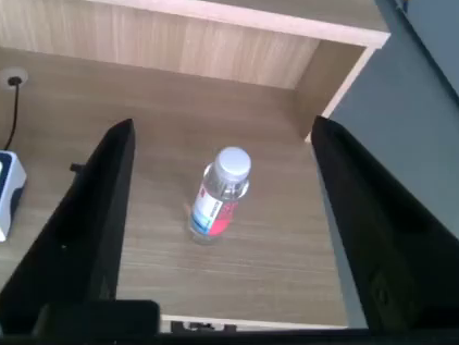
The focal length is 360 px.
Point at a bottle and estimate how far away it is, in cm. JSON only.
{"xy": [224, 185], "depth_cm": 39.1}
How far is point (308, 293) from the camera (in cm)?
53.1
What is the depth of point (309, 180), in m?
0.655
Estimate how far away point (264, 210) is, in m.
0.601
